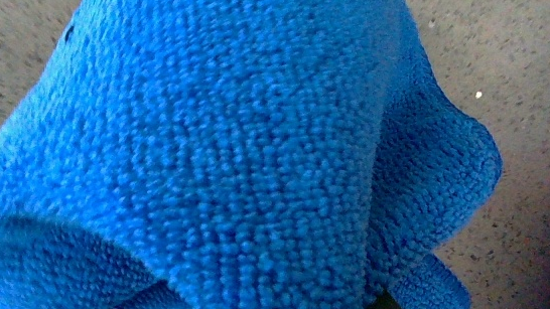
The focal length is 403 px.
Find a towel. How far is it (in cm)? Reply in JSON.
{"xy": [228, 135], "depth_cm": 6.2}
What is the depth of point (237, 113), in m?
0.063
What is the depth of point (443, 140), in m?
0.087
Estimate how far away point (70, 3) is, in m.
0.215
